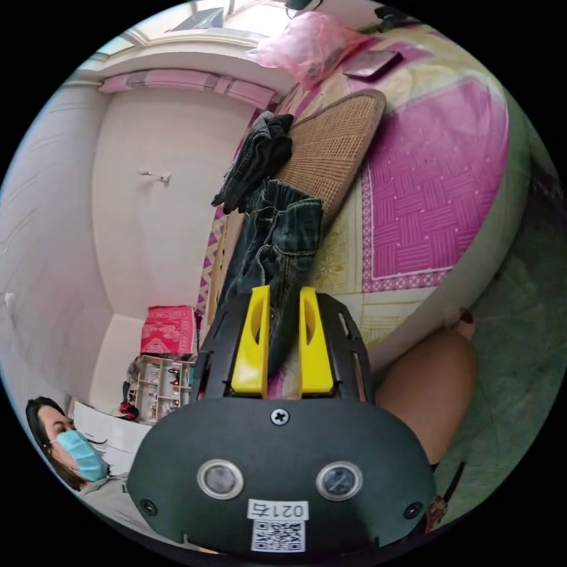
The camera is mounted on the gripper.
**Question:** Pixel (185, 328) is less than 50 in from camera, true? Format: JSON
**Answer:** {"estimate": false}

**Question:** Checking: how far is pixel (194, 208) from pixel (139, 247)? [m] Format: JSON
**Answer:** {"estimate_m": 1.237}

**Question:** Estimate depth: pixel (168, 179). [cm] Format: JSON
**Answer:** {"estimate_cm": 161.2}

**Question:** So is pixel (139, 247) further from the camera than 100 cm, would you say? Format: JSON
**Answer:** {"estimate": true}

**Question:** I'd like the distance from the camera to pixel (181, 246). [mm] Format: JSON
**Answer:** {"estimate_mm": 2346}

